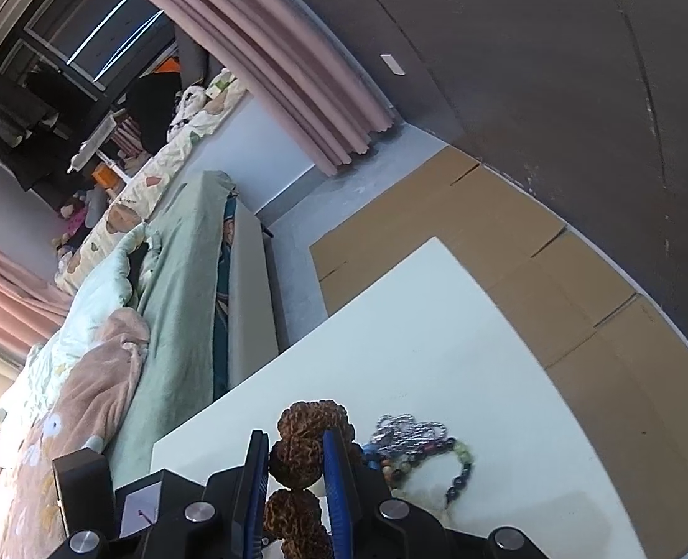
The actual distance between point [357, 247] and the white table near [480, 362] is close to 1069 millimetres.
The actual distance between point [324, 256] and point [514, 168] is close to 749 millimetres.
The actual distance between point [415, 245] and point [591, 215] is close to 547 millimetres.
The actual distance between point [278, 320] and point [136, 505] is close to 961 millimetres.
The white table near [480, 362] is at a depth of 253 millimetres.
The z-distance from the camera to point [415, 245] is 1132 millimetres.
